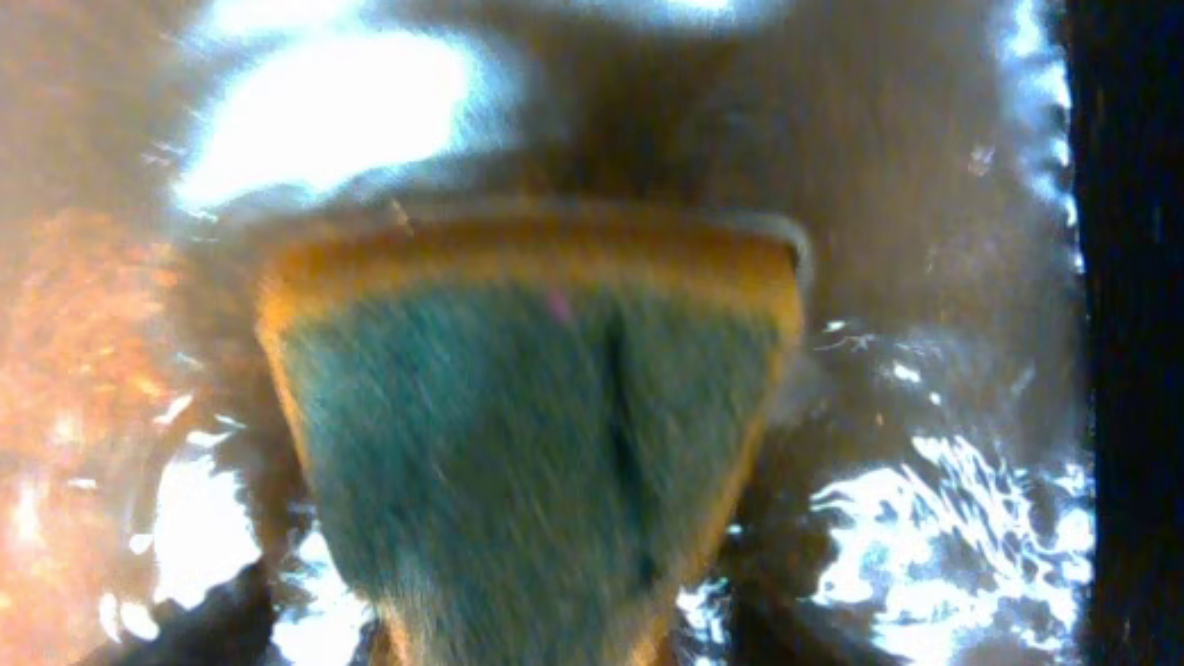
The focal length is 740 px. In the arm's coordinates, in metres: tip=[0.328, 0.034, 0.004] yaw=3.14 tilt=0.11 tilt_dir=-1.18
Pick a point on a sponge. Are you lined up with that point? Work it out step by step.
Sponge: pixel (528, 451)
Where the gripper would land: (496, 593)
Gap right in the picture ~ 0.004 m
Gap up in the picture ~ 0.028 m
Picture right, in the arm's axes = (cos(yaw), sin(yaw)) = (cos(3.14), sin(3.14)) = (-1.000, 0.002)
Picture up, in the arm's axes = (-sin(yaw), cos(yaw)) = (-0.002, -1.000)
Move = gap right * picture right + gap up * picture up = 0.004 * (-1.000, 0.002) + 0.028 * (-0.002, -1.000) = (-0.004, -0.028) m
Goal = tip + move = (0.328, 0.034) + (-0.004, -0.028) = (0.324, 0.006) m
Length of the move = sqrt((-0.004)**2 + (-0.028)**2) = 0.028 m
Lined up (within 0.02 m)? 0.028 >= 0.02, so no
